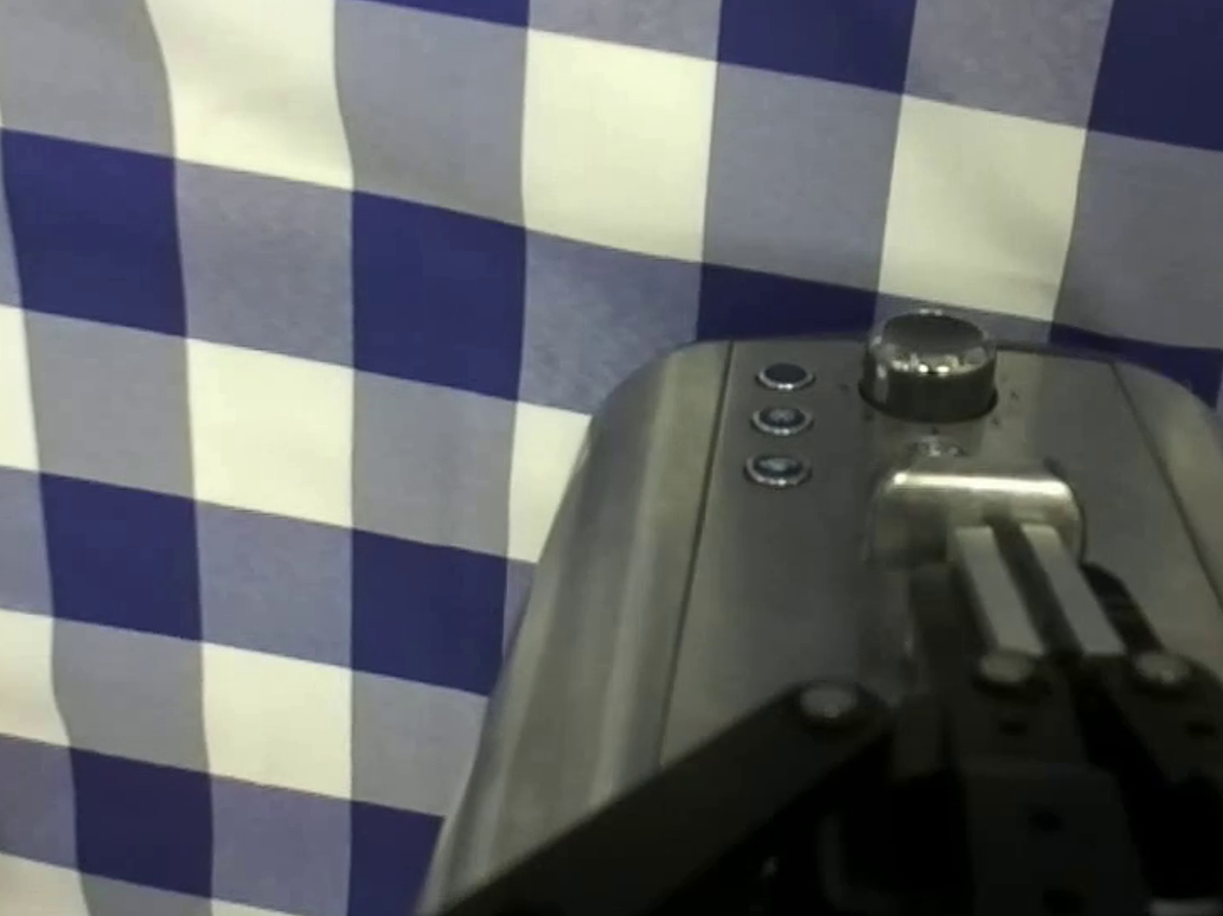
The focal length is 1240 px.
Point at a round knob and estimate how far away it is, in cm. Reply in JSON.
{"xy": [934, 351], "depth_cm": 21.6}
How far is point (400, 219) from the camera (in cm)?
28.3
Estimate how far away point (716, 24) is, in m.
0.262
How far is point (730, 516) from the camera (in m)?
0.190
